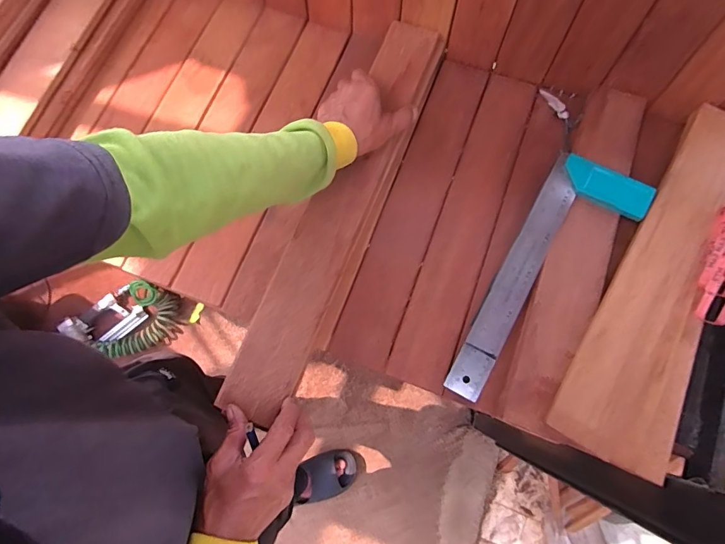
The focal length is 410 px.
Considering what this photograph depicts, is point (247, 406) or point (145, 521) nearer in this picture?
point (145, 521)

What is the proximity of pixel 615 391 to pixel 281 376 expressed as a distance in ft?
1.078

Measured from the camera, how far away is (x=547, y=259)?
0.453 metres

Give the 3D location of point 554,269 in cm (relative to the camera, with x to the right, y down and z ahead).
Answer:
(21.0, -0.3, 45.0)

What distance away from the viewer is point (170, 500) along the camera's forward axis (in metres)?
0.316

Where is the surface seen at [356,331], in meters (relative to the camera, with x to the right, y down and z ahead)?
(-0.006, 0.066, 0.461)

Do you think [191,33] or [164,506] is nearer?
[164,506]

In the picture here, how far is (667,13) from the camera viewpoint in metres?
0.425

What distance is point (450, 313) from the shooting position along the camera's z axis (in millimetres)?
465

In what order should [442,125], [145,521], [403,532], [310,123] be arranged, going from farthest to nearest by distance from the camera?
[403,532] → [442,125] → [310,123] → [145,521]

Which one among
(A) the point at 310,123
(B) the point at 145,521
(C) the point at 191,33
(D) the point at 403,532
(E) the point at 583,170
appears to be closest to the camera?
(B) the point at 145,521

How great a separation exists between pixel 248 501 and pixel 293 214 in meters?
0.309

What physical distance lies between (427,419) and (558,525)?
44.0cm

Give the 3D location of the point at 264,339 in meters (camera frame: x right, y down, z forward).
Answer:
(-0.102, 0.070, 0.429)

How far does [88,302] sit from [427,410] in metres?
1.139

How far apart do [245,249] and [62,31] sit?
0.382 m

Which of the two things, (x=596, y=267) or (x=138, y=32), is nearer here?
(x=596, y=267)

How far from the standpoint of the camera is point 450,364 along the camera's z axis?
44.3 centimetres

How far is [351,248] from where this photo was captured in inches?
18.04

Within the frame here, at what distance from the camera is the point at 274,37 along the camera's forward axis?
0.570 m

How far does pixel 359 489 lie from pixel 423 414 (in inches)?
10.94

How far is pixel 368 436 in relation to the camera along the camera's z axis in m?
1.206

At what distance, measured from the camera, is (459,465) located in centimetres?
116.4
